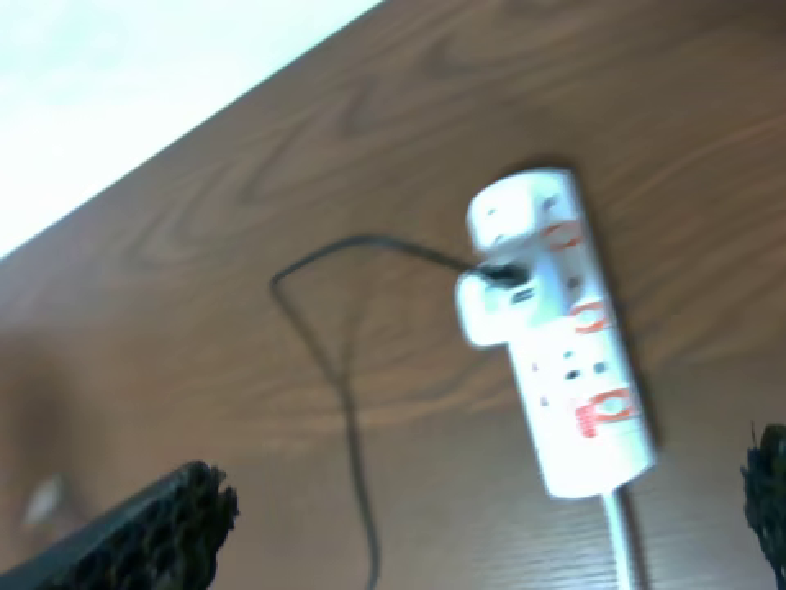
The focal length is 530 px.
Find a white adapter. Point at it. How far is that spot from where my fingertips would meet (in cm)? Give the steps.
Where the fingertips would meet: at (465, 488), depth: about 9.5 cm
White adapter: at (549, 317), depth: about 30.5 cm
Ahead = object depth - fingertip depth = 30.5 - 9.5 = 21.0 cm
Right of the fingertips: about 4.8 cm
Down from the fingertips: about -2.1 cm
Straight-line distance = sqrt(ahead^2 + right^2 + down^2) = sqrt(21.0^2 + 4.8^2 + (-2.1)^2) = 21.6 cm
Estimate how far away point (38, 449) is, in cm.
66.9
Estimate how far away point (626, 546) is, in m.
0.323
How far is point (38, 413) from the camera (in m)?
0.675
